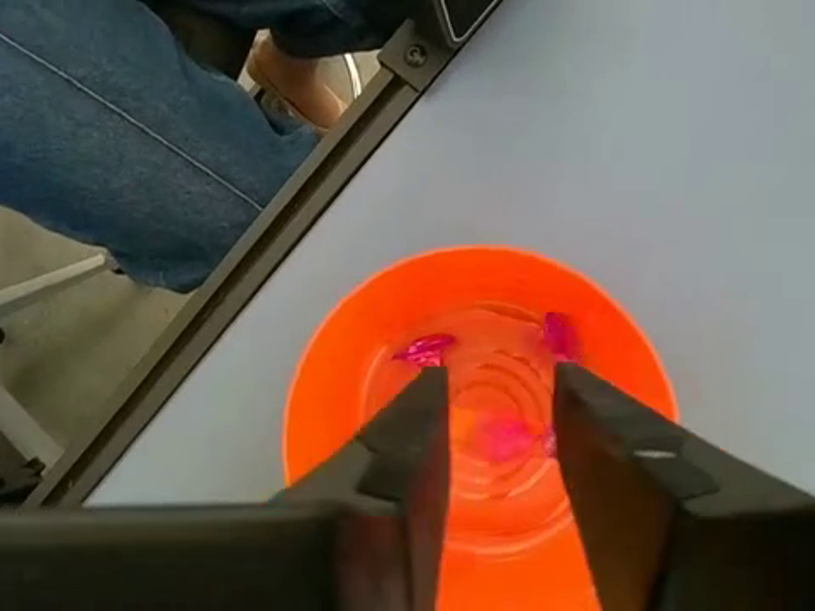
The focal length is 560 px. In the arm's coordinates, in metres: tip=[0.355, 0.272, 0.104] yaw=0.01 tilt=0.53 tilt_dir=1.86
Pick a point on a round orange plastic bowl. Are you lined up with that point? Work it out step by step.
Round orange plastic bowl: pixel (476, 294)
Going straight down, the gripper lands at: (517, 393)
Gap right in the picture ≈ -0.014 m
Gap up in the picture ≈ 0.034 m
Picture right, in the arm's axes = (cos(yaw), sin(yaw)) = (cos(0.01), sin(0.01)) = (1.000, 0.010)
Picture up, in the arm's axes = (-sin(yaw), cos(yaw)) = (-0.010, 1.000)
Move = gap right × picture right + gap up × picture up = -0.014 × (1.000, 0.010) + 0.034 × (-0.010, 1.000) = (-0.014, 0.034) m
Goal = tip + move = (0.355, 0.272) + (-0.014, 0.034) = (0.341, 0.306) m
Length of the move = √((-0.014)² + 0.034²) = 0.037 m
Lined up (within 0.02 m)? 0.037 ≥ 0.02, so no
